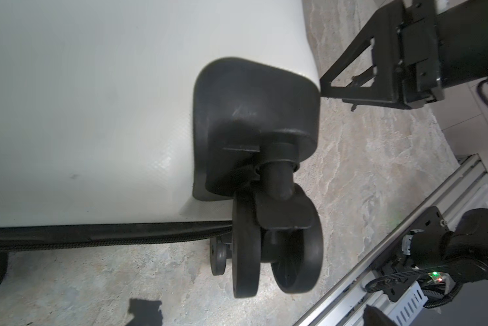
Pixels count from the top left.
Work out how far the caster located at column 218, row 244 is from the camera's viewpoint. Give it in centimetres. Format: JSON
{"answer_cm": 25.4}
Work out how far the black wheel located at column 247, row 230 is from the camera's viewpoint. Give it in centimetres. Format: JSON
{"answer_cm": 10.4}
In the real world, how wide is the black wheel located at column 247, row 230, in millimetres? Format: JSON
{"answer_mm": 14}
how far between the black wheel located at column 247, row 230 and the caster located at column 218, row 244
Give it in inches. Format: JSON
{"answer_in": 6.4}
